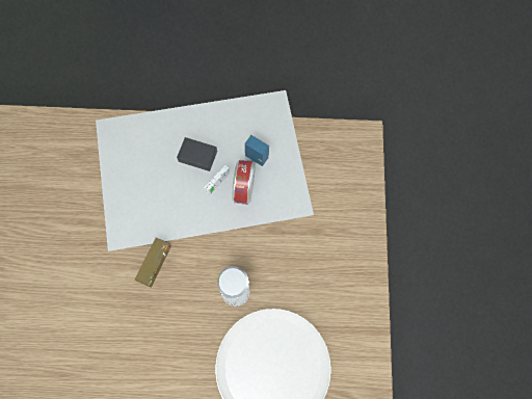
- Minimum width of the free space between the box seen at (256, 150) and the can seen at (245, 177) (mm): 17 mm
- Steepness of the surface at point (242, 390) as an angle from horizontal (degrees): 0°
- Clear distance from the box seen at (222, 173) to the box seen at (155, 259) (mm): 126 mm
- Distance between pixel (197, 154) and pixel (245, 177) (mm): 134 mm
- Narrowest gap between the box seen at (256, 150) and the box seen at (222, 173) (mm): 50 mm
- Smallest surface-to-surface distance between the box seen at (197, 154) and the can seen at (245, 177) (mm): 55 mm
